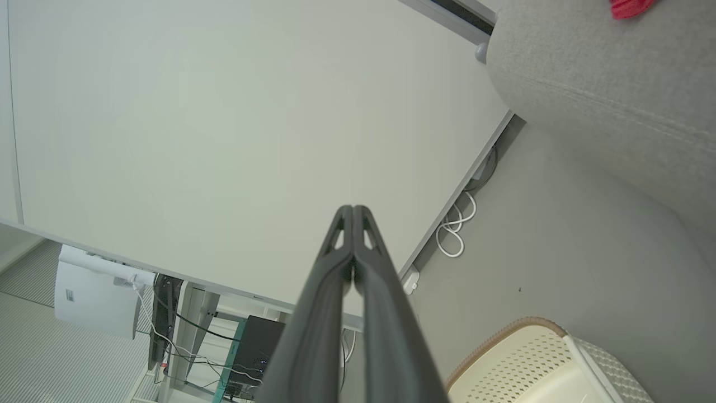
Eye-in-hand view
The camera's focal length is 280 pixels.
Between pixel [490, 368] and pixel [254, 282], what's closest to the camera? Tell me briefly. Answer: Depth-wise, of pixel [490, 368] and pixel [254, 282], the nearer is pixel [490, 368].
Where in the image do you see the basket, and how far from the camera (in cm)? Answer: [537, 358], 43.3 centimetres
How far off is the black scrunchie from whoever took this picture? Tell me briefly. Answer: This photo doesn't show any black scrunchie.
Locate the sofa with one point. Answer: [604, 78]
